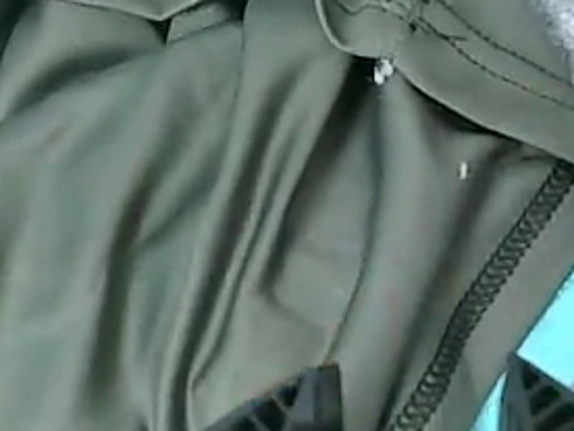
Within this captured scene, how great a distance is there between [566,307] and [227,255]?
0.08 m

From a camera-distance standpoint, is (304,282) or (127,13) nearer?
(304,282)

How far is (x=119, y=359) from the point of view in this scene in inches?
7.88

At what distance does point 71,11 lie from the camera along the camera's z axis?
21.9 centimetres

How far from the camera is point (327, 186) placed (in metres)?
0.20

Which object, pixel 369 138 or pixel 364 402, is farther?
pixel 369 138

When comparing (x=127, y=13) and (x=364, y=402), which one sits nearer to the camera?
(x=364, y=402)

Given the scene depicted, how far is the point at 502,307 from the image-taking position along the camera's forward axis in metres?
0.21

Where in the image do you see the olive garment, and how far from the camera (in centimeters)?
[192,211], 20.1 centimeters

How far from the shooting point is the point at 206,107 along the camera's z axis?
208 mm

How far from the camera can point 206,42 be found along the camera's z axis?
21.2 centimetres

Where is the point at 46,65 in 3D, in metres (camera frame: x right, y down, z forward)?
(-0.055, -0.034, 0.224)

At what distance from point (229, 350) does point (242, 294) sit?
12 mm

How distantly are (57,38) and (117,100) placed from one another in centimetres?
2.7

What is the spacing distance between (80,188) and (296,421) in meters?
0.10

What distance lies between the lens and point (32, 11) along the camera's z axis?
22.2 cm

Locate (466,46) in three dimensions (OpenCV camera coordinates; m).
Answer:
(0.039, -0.037, 0.203)

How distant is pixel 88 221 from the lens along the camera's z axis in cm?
20.1
